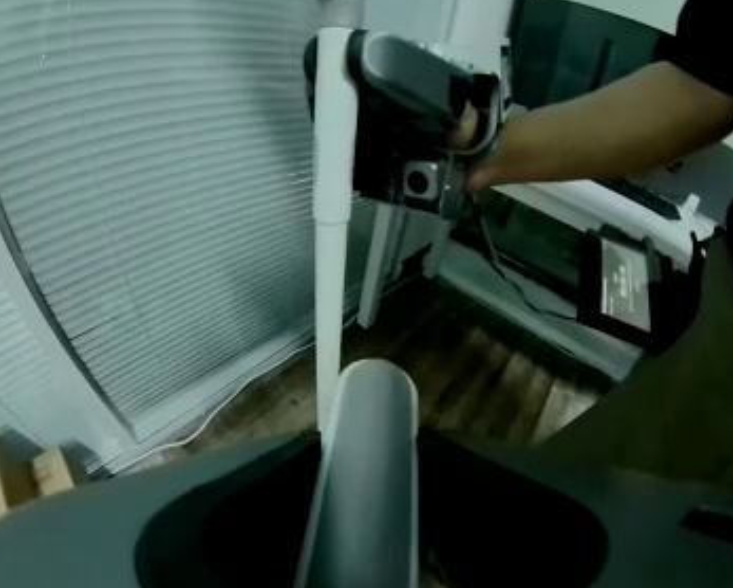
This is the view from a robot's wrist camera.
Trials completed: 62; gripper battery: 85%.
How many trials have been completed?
62 trials
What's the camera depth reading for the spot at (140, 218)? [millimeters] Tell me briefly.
489 mm, roughly.
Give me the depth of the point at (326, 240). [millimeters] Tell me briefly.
That's 183 mm.
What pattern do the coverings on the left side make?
Parallel horizontal slats
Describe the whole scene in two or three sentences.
A person's bare arm reaches in from the right and grips a dark and grey device beside an upright white pole. Closed blinds cover the left side, and a dark wood-look floor with a loose white cable lies below. A grey, rounded piece rises from the bottom edge, and a screen-like device sits on the right.
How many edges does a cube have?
12 edges
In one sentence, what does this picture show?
It shows a person's hand holding a dark and grey device next to a white pole, in a room with window blinds.
